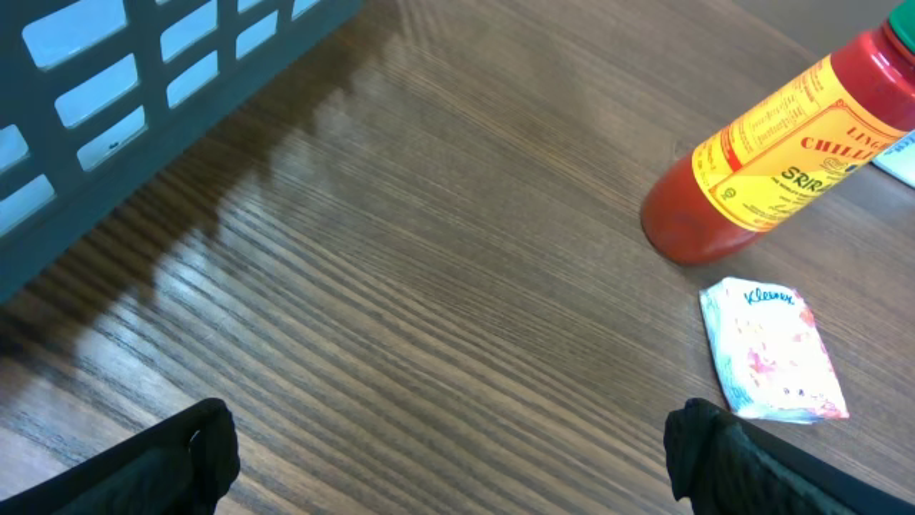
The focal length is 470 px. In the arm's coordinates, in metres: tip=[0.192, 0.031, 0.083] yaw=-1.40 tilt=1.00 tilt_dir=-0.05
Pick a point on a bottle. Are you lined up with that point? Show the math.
Bottle: at (821, 128)
Where the gripper would land, going straight down: (373, 464)
Error right in the image ≈ 0.161 m
Error up in the image ≈ 0.128 m
Image right, in the arm's axes = (cos(yaw), sin(yaw)) = (cos(-1.40), sin(-1.40)) = (0.170, -0.985)
Image up, in the arm's axes = (-sin(yaw), cos(yaw)) = (0.985, 0.170)
Move = error right × image right + error up × image up = 0.161 × (0.170, -0.985) + 0.128 × (0.985, 0.170) = (0.153, -0.137) m
Target = tip + move = (0.192, 0.031) + (0.153, -0.137) = (0.345, -0.106) m
Length of the move = √(0.153² + (-0.137)²) = 0.205 m
Lined up (within 0.02 m)? 0.205 ≥ 0.02, so no
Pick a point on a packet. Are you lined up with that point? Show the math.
Packet: at (777, 374)
Where the gripper would land, going straight down: (373, 464)
Error right in the image ≈ 0.197 m
Error up in the image ≈ 0.046 m
Image right, in the arm's axes = (cos(yaw), sin(yaw)) = (cos(-1.40), sin(-1.40)) = (0.170, -0.985)
Image up, in the arm's axes = (-sin(yaw), cos(yaw)) = (0.985, 0.170)
Move = error right × image right + error up × image up = 0.197 × (0.170, -0.985) + 0.046 × (0.985, 0.170) = (0.079, -0.186) m
Target = tip + move = (0.192, 0.031) + (0.079, -0.186) = (0.271, -0.155) m
Length of the move = √(0.079² + (-0.186)²) = 0.202 m
Lined up (within 0.02 m)? 0.202 ≥ 0.02, so no
